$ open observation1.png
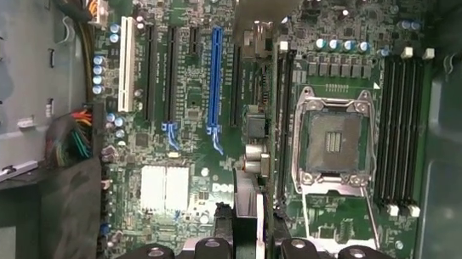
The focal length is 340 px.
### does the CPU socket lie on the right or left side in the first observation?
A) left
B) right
B)

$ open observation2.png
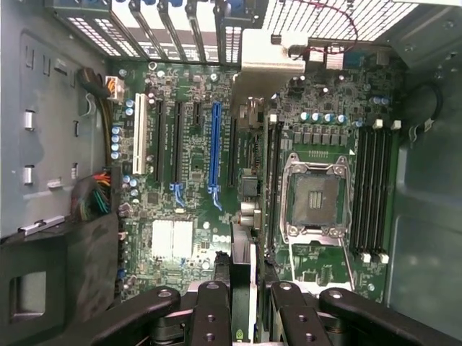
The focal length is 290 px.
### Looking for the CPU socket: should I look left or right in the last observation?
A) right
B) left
A)

